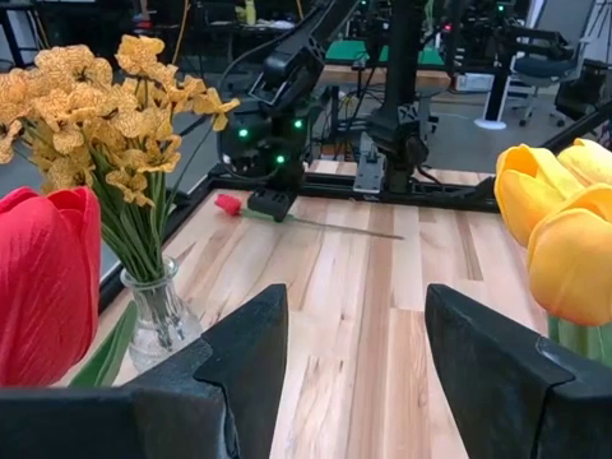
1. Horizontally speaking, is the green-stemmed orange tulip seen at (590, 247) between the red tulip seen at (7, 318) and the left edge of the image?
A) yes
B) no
B) no
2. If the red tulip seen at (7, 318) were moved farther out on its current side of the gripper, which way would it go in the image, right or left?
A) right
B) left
B) left
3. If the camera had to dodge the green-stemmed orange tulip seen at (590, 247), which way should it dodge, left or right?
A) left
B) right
A) left
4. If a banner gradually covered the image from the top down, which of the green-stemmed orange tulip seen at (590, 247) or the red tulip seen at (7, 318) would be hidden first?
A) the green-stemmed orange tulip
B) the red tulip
A) the green-stemmed orange tulip
